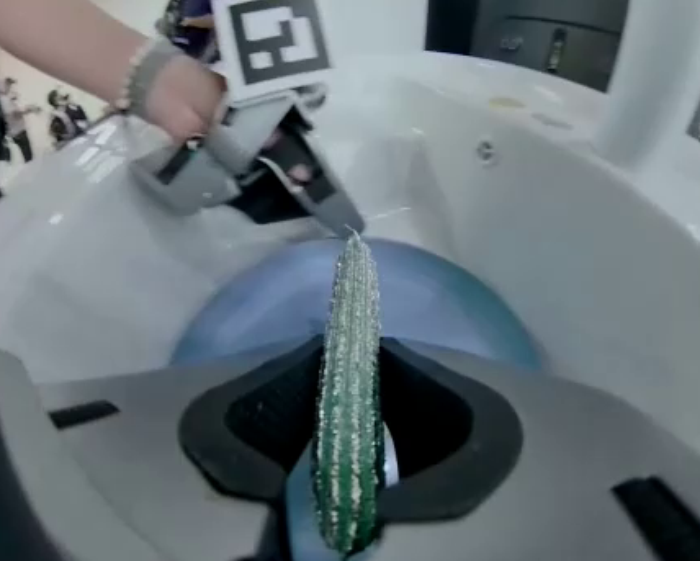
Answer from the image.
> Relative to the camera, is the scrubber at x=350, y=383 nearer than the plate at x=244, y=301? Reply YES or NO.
YES.
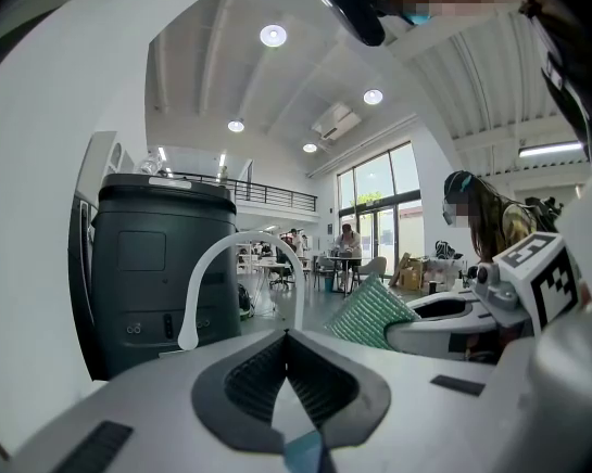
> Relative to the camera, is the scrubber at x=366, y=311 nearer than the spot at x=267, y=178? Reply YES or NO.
YES.
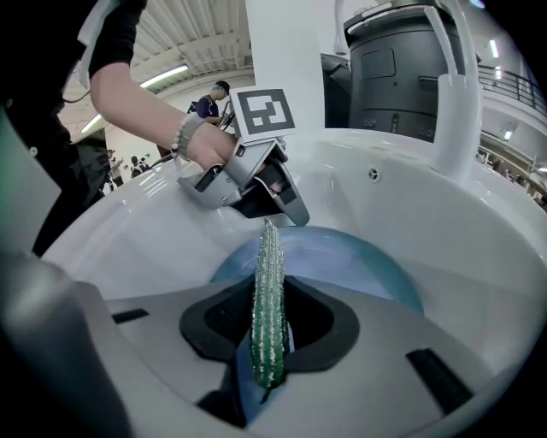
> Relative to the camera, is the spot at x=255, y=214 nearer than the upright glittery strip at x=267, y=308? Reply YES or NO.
NO.
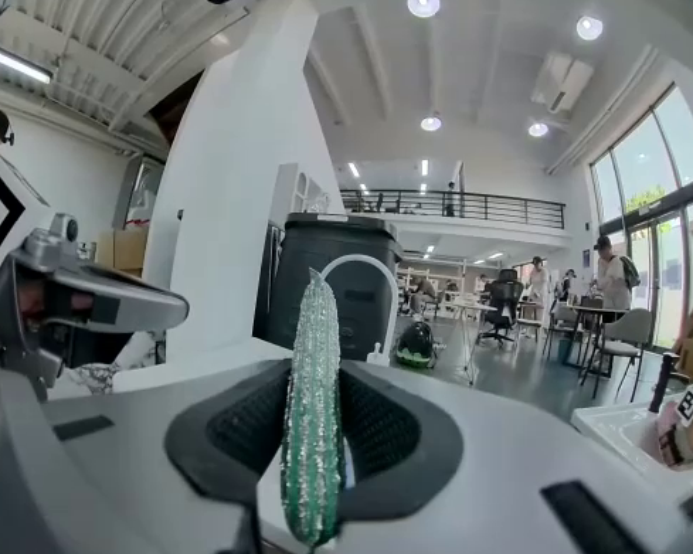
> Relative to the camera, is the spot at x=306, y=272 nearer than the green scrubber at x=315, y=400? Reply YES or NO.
NO.
